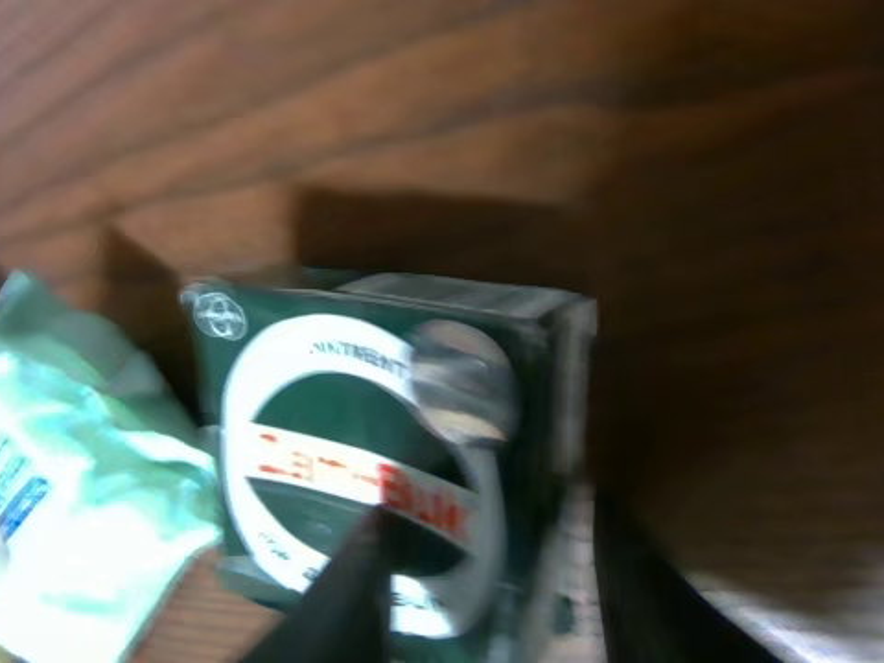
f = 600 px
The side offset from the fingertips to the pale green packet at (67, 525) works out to 8.5 cm left.
